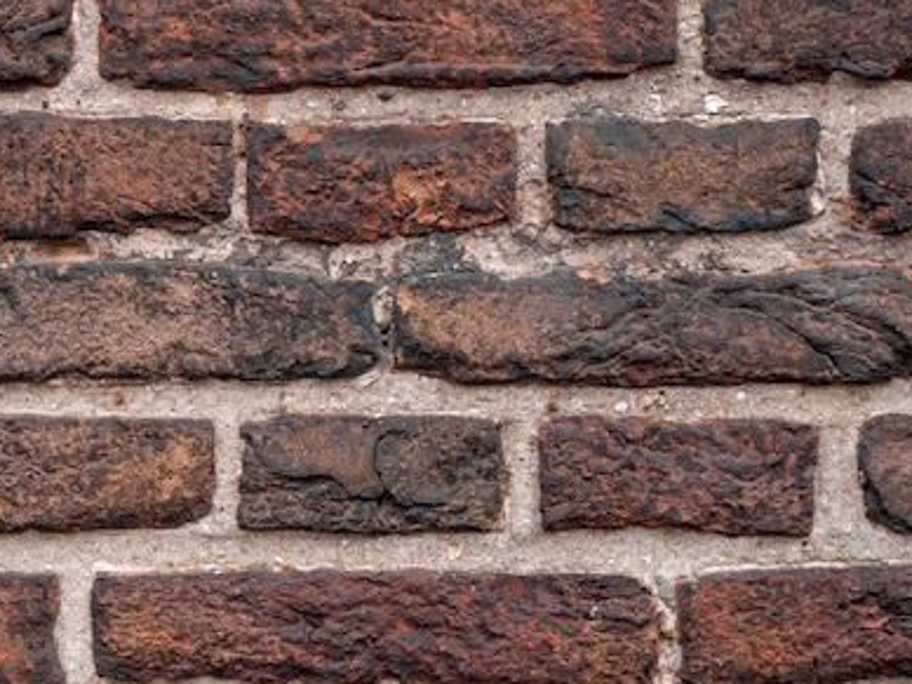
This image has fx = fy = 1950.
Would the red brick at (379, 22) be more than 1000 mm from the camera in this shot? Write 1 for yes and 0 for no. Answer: 0
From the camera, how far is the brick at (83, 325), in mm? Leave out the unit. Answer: 743
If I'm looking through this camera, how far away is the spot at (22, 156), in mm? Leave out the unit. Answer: 743
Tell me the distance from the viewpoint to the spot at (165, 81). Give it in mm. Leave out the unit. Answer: 744
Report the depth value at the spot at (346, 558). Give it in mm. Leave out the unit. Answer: 749
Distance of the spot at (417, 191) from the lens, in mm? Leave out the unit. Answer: 745
